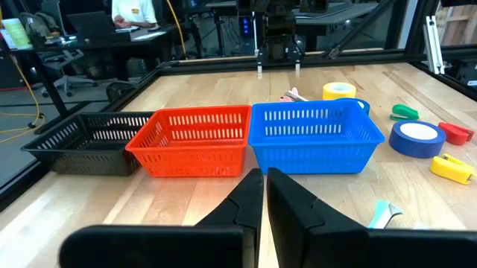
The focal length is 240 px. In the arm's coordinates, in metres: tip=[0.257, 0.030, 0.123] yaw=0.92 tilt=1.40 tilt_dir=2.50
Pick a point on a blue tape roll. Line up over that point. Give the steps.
Blue tape roll: pixel (419, 146)
Going straight down, the gripper lands: below the image
Offset right in the image ≈ 0.219 m
Offset up in the image ≈ 0.183 m
Image right, in the arm's axes = (cos(yaw), sin(yaw)) = (cos(0.92), sin(0.92)) = (0.606, 0.796)
Image up, in the arm's axes = (-sin(yaw), cos(yaw)) = (-0.796, 0.606)
Move = offset right × image right + offset up × image up = 0.219 × (0.606, 0.796) + 0.183 × (-0.796, 0.606) = (-0.013, 0.285) m
New position = tip + move = (0.257, 0.030) + (-0.013, 0.285) = (0.244, 0.315) m
Distance to move = √((-0.013)² + 0.285²) = 0.285 m
Lined up already (within 0.02 m)? 0.285 ≥ 0.02, so no
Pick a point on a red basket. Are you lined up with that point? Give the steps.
Red basket: pixel (206, 149)
Going straight down, the gripper lands: below the image
Offset right in the image ≈ -0.058 m
Offset up in the image ≈ 0.156 m
Image right, in the arm's axes = (cos(yaw), sin(yaw)) = (cos(0.92), sin(0.92)) = (0.606, 0.796)
Image up, in the arm's axes = (-sin(yaw), cos(yaw)) = (-0.796, 0.606)
Move = offset right × image right + offset up × image up = -0.058 × (0.606, 0.796) + 0.156 × (-0.796, 0.606) = (-0.159, 0.048) m
New position = tip + move = (0.257, 0.030) + (-0.159, 0.048) = (0.098, 0.078) m
Distance to move = √((-0.159)² + 0.048²) = 0.166 m
Lined up (within 0.02 m)? 0.166 ≥ 0.02, so no
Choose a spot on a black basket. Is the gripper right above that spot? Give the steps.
Black basket: pixel (106, 129)
Going straight down, the gripper lands: below the image
Offset right in the image ≈ -0.251 m
Offset up in the image ≈ 0.280 m
Image right, in the arm's axes = (cos(yaw), sin(yaw)) = (cos(0.92), sin(0.92)) = (0.606, 0.796)
Image up, in the arm's axes = (-sin(yaw), cos(yaw)) = (-0.796, 0.606)
Move = offset right × image right + offset up × image up = -0.251 × (0.606, 0.796) + 0.280 × (-0.796, 0.606) = (-0.375, -0.030) m
New position = tip + move = (0.257, 0.030) + (-0.375, -0.030) = (-0.118, 0.000) m
Distance to move = √((-0.375)² + (-0.030)²) = 0.376 m
Lined up (within 0.02 m)? 0.376 ≥ 0.02, so no
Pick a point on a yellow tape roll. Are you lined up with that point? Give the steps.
Yellow tape roll: pixel (337, 90)
Going straight down, the gripper lands: below the image
Offset right in the image ≈ 0.159 m
Offset up in the image ≈ 0.337 m
Image right, in the arm's axes = (cos(yaw), sin(yaw)) = (cos(0.92), sin(0.92)) = (0.606, 0.796)
Image up, in the arm's axes = (-sin(yaw), cos(yaw)) = (-0.796, 0.606)
Move = offset right × image right + offset up × image up = 0.159 × (0.606, 0.796) + 0.337 × (-0.796, 0.606) = (-0.172, 0.331) m
New position = tip + move = (0.257, 0.030) + (-0.172, 0.331) = (0.085, 0.361) m
Distance to move = √((-0.172)² + 0.331²) = 0.373 m
Lined up (within 0.02 m)? 0.373 ≥ 0.02, so no
